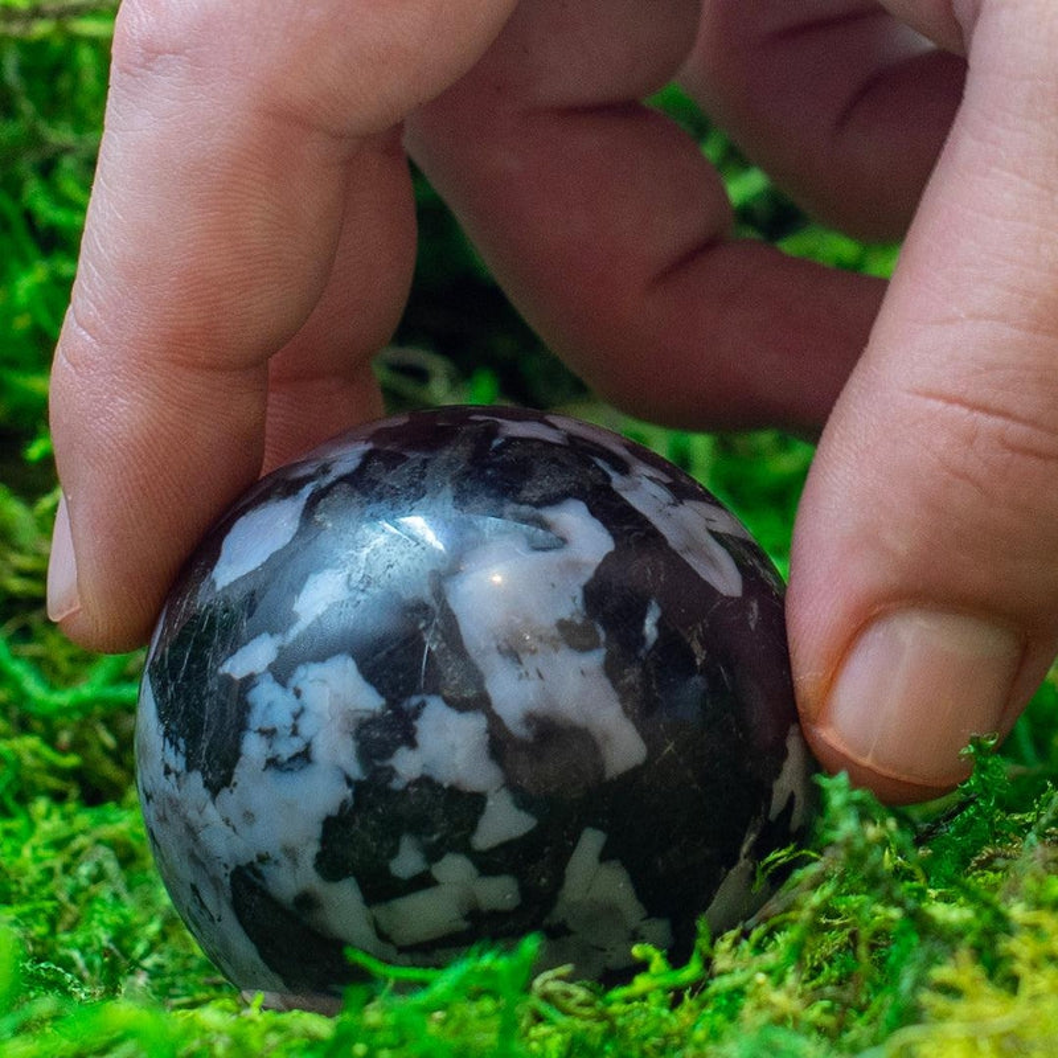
From this photo, how wide is the indigo gabbro sphere at <470, 709>? Measure in cm. Leave out the unit. 5
Find the depth of the indigo gabbro sphere at <470, 709>. Measure in cm. Leave out the unit. 16
